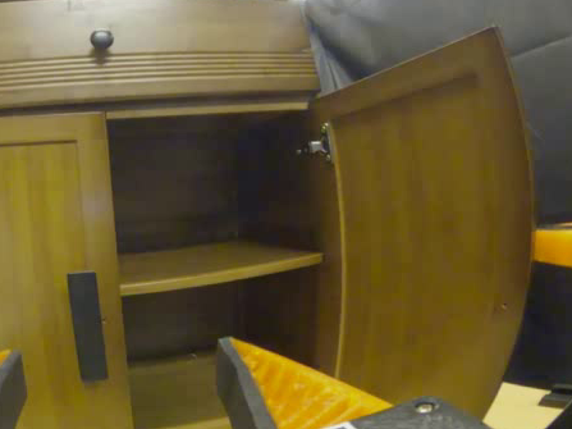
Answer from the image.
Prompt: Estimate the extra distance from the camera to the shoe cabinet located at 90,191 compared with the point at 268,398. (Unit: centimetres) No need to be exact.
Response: 30

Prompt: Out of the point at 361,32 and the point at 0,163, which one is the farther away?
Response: point at 361,32

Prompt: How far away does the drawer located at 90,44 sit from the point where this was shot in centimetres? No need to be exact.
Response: 42

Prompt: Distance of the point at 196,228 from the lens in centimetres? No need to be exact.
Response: 88

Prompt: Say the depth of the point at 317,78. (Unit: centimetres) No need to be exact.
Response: 56

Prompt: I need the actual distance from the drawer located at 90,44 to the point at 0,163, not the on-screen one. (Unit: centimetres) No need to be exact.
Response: 20

